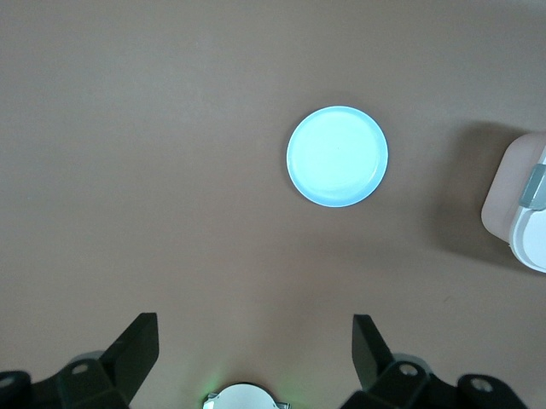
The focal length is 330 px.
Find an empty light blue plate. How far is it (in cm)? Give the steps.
Pixel: (338, 155)
Opposite edges: (287, 156), (387, 156)
Apparent size = 387 - 287 = 100 px
Physical size: about 18.6 cm
Depth = focal length * physical size / apparent size = 330 * 18.6 / 100 = 61.4 cm
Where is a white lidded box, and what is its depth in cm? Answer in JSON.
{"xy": [521, 204], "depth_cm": 48.4}
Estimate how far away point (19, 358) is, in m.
0.751
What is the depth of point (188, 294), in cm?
70.0
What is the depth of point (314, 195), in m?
0.635
